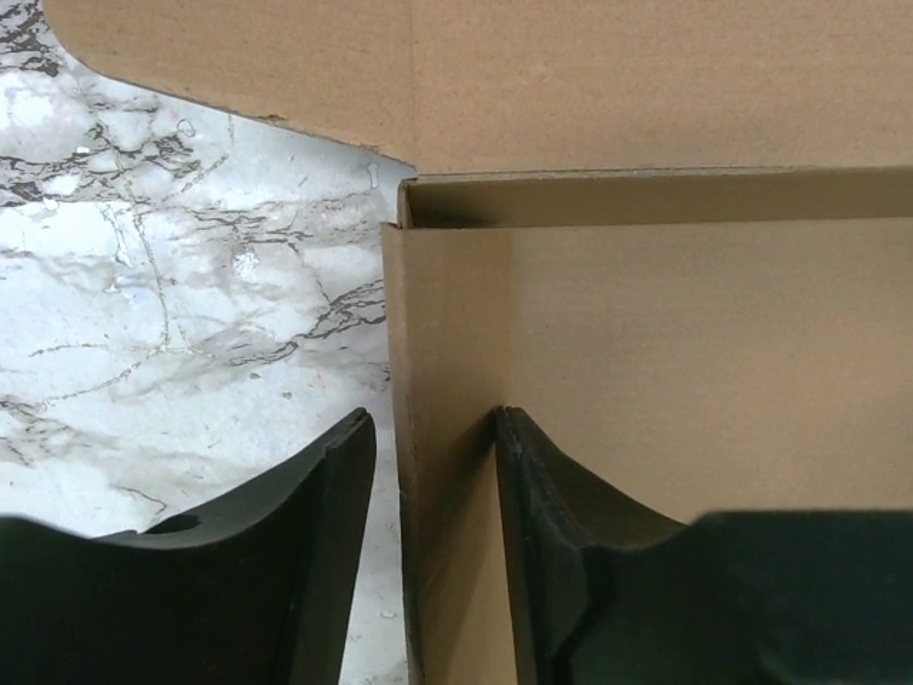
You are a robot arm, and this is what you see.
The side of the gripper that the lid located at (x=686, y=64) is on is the right.
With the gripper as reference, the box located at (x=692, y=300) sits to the right.
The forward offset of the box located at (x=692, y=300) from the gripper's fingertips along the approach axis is 0.036 m.
